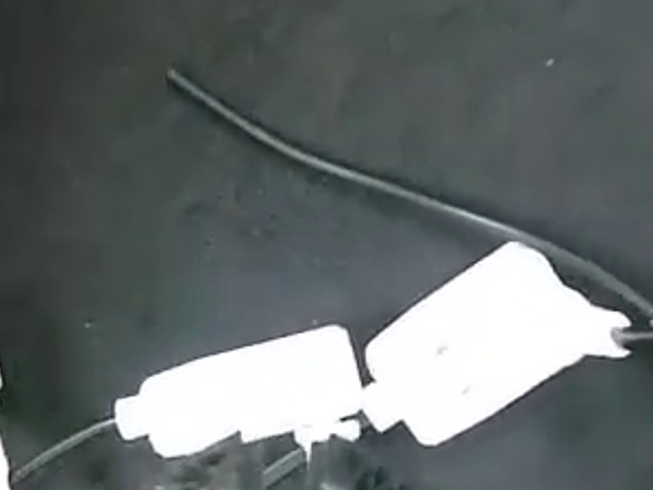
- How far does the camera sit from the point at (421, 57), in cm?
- Maybe 25 cm.
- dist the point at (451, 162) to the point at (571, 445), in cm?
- 8 cm or so.
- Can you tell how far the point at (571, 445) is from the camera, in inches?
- Approximately 10 in.
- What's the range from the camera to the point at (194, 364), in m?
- Around 0.23 m.
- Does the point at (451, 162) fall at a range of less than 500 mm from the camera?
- yes
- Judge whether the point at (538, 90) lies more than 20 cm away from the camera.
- yes
